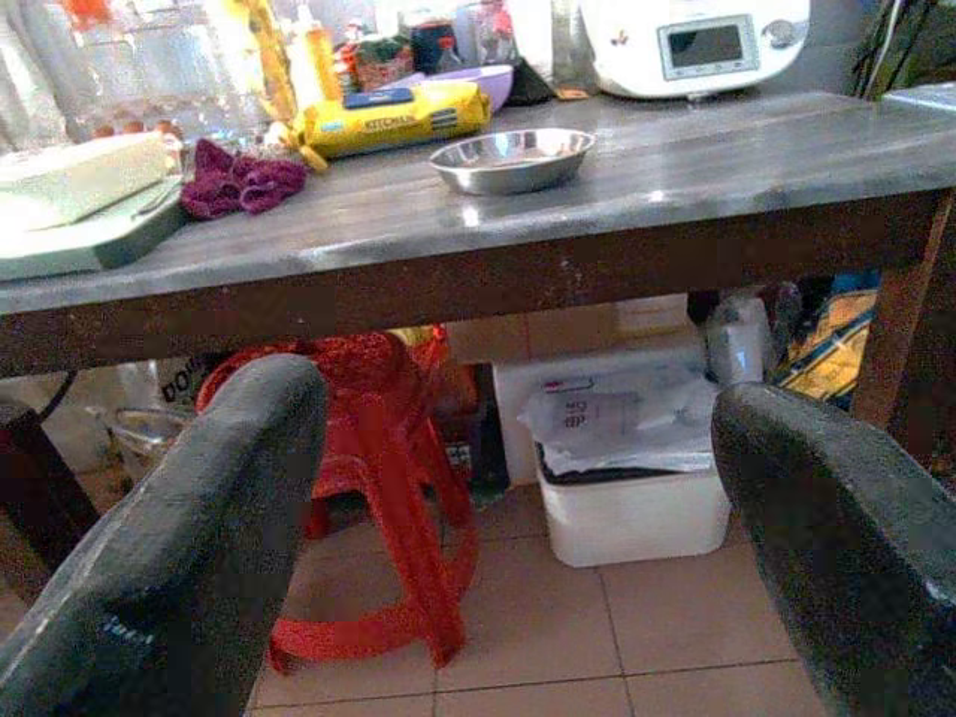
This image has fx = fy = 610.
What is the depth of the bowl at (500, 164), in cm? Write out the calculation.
Actual size ~ 12.7 cm
Opposite edges: (439, 172), (586, 153)
Size in pixels = sqrt((586 - 439)**2 + (172 - 153)**2) = 148 px
Depth = focal length * actual size / size in pixels = 610 * 12.7 / 148 = 52.3 cm
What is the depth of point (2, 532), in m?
0.692
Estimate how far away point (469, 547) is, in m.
1.043
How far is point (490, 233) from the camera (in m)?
0.460
